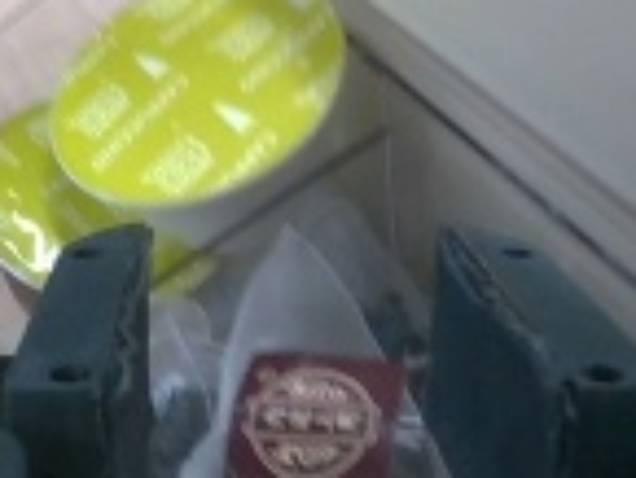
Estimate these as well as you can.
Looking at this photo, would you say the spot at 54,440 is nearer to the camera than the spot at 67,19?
Yes.
